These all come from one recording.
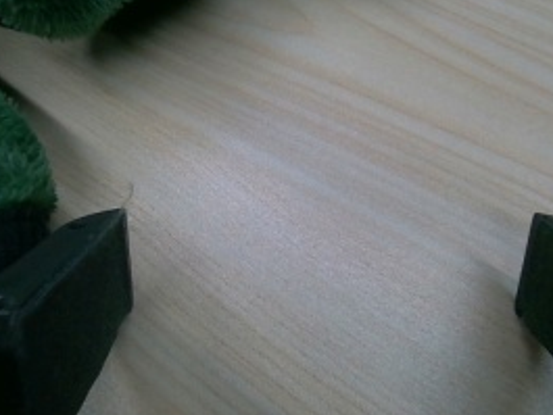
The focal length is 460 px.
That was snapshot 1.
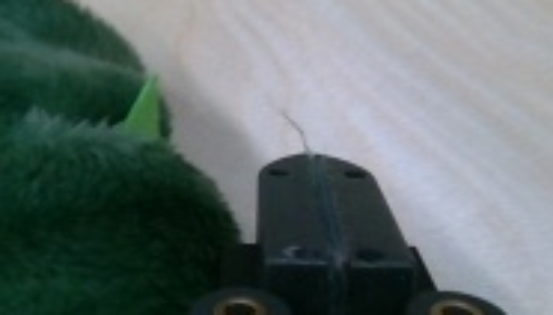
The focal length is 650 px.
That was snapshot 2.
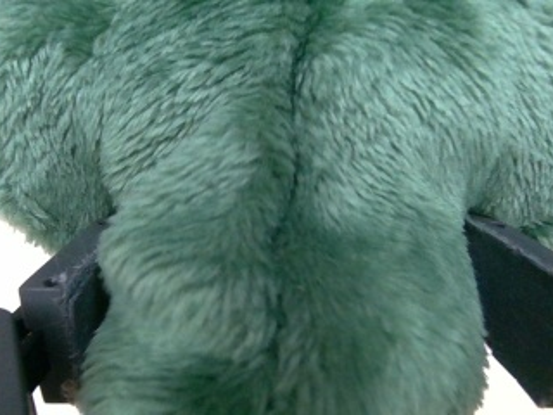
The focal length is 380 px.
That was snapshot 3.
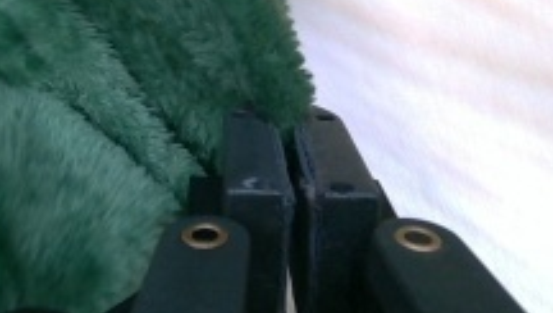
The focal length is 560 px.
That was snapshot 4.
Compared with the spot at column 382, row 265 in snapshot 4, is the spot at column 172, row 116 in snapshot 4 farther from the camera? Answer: yes
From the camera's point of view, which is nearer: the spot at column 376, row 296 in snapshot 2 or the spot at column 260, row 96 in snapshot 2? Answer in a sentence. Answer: That's the spot at column 376, row 296 in snapshot 2.
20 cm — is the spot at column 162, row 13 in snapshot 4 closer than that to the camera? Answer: yes
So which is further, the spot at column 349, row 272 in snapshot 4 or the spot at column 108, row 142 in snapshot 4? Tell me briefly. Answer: The spot at column 108, row 142 in snapshot 4.
